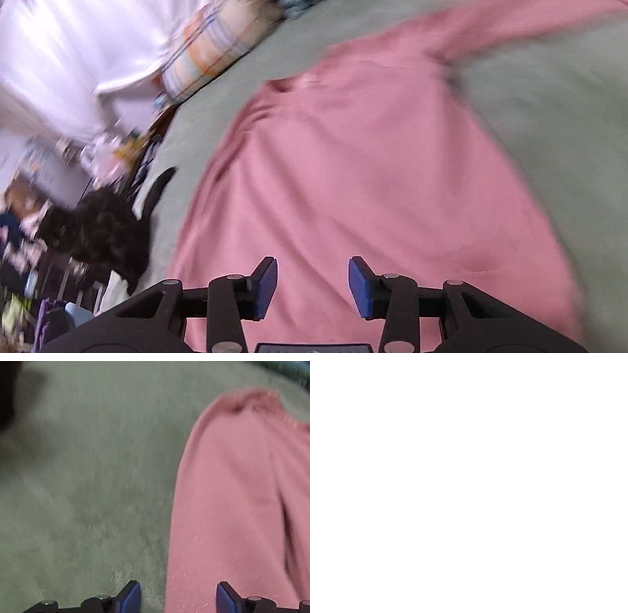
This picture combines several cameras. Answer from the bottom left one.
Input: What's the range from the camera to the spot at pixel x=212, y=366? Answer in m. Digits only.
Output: 0.722
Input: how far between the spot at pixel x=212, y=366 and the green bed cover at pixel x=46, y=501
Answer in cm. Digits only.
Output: 70.6
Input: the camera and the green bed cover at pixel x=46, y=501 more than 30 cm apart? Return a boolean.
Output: false
